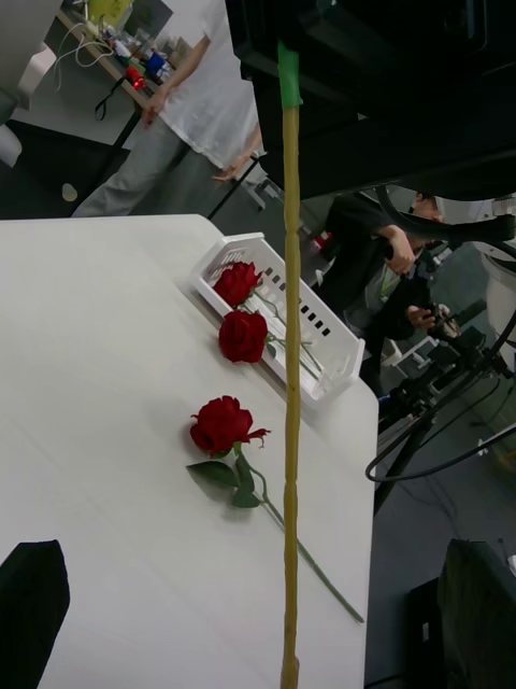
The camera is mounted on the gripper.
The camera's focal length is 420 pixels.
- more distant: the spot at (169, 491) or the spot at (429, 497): spot at (429, 497)
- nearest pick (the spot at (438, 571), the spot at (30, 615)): spot at (30, 615)
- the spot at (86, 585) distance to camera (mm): 343
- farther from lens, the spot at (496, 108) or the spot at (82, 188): spot at (82, 188)
